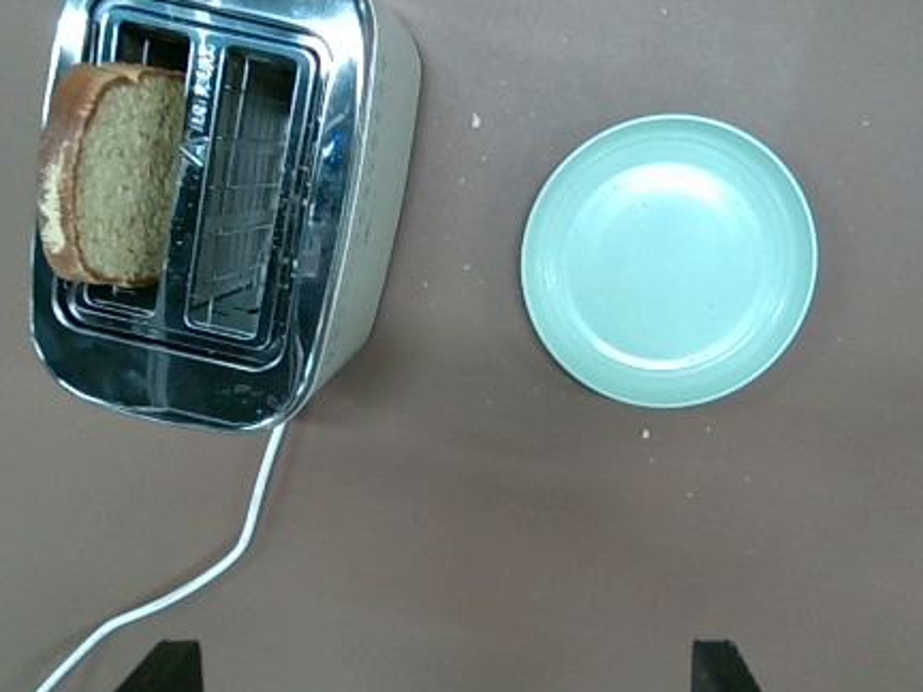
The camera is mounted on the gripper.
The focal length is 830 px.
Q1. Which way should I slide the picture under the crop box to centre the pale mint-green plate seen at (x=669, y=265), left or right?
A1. left

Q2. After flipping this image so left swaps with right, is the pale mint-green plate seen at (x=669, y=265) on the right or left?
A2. left

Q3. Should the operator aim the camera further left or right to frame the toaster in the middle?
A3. left

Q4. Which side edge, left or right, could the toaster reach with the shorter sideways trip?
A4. left

